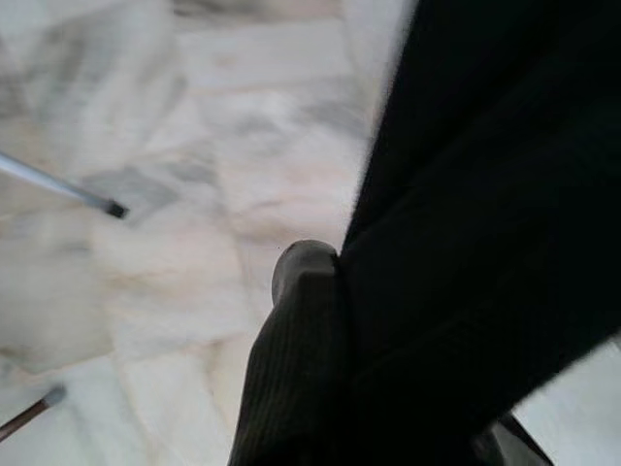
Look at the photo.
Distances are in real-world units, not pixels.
Q1. I want to know how far pixel (x=35, y=28) is from pixel (x=18, y=288).
A1. About 51.4 cm apart.

Q2. What depth does the camera see pixel (x=255, y=238) at?
A2. Depth: 67.4 cm.

Q3. Roughly how far is pixel (x=457, y=315) from pixel (x=54, y=39) in the actual scene?
A3. Straight line: 96.9 cm.

Q4. What depth would a depth sensor at the camera report for pixel (x=35, y=28)?
A4. Close to 77.3 cm.

Q5. Say the depth of pixel (x=109, y=193).
A5. Its depth is about 73.0 cm.

Q6. Depth of pixel (x=119, y=342) from the viewer?
A6. The depth is 69.6 cm.

